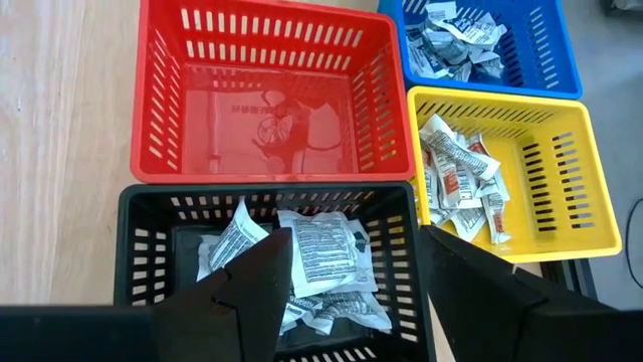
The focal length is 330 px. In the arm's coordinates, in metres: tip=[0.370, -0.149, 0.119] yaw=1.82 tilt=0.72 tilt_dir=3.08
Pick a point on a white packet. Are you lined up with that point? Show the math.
White packet: at (325, 250)
Going straight down, the gripper lands at: (303, 260)
Gap right in the picture ≈ 0.013 m
Gap up in the picture ≈ 0.005 m
Picture right, in the arm's axes = (cos(yaw), sin(yaw)) = (cos(1.82), sin(1.82)) = (-0.247, 0.969)
Picture up, in the arm's axes = (-sin(yaw), cos(yaw)) = (-0.969, -0.247)
Move = gap right · picture right + gap up · picture up = 0.013 · (-0.247, 0.969) + 0.005 · (-0.969, -0.247) = (-0.008, 0.011) m
New position = tip + move = (0.370, -0.149) + (-0.008, 0.011) = (0.362, -0.138) m
Length of the move = √((-0.008)² + 0.011²) = 0.014 m
Lined up (within 0.02 m)? 0.014 < 0.02, so yes
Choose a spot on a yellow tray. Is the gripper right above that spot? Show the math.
Yellow tray: at (561, 226)
Going straight down, the gripper lands at: (303, 260)
Gap right in the picture ≈ 0.205 m
Gap up in the picture ≈ 0.030 m
Picture right, in the arm's axes = (cos(yaw), sin(yaw)) = (cos(1.82), sin(1.82)) = (-0.247, 0.969)
Picture up, in the arm's axes = (-sin(yaw), cos(yaw)) = (-0.969, -0.247)
Move = gap right · picture right + gap up · picture up = 0.205 · (-0.247, 0.969) + 0.030 · (-0.969, -0.247) = (-0.080, 0.191) m
New position = tip + move = (0.370, -0.149) + (-0.080, 0.191) = (0.290, 0.042) m
Length of the move = √((-0.080)² + 0.191²) = 0.207 m
Lined up (within 0.02 m)? 0.207 ≥ 0.02, so no
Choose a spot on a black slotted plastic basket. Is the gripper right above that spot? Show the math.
Black slotted plastic basket: at (168, 214)
Going straight down, the gripper lands at: (303, 260)
Gap right in the picture ≈ -0.077 m
Gap up in the picture ≈ 0.023 m
Picture right, in the arm's axes = (cos(yaw), sin(yaw)) = (cos(1.82), sin(1.82)) = (-0.247, 0.969)
Picture up, in the arm's axes = (-sin(yaw), cos(yaw)) = (-0.969, -0.247)
Move = gap right · picture right + gap up · picture up = -0.077 · (-0.247, 0.969) + 0.023 · (-0.969, -0.247) = (-0.003, -0.080) m
New position = tip + move = (0.370, -0.149) + (-0.003, -0.080) = (0.367, -0.229) m
Length of the move = √((-0.003)² + (-0.080)²) = 0.080 m
Lined up (within 0.02 m)? 0.080 ≥ 0.02, so no
